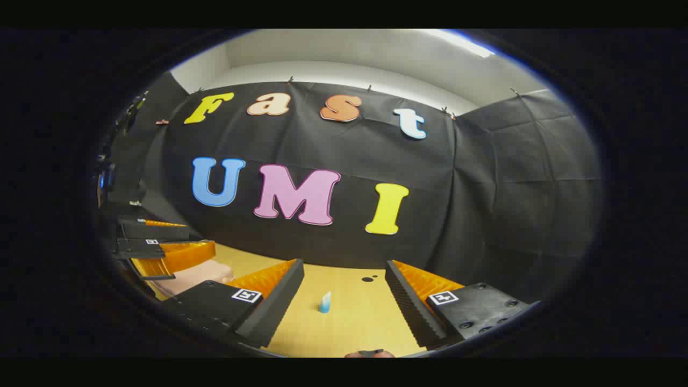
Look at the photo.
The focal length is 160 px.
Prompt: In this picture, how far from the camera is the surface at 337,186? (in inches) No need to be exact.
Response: Maybe 29 inches.

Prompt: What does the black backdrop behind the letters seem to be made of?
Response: Dark fabric or cloth

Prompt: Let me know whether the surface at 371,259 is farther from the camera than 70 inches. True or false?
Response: false

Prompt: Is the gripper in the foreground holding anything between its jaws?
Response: No, its jaws are open and it isn't holding anything.

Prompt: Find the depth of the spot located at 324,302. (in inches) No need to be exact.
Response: Its depth is about 16 inches.

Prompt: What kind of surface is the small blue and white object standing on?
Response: A light wood-coloured tabletop

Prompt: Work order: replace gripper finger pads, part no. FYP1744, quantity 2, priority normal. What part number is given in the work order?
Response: FYP1744

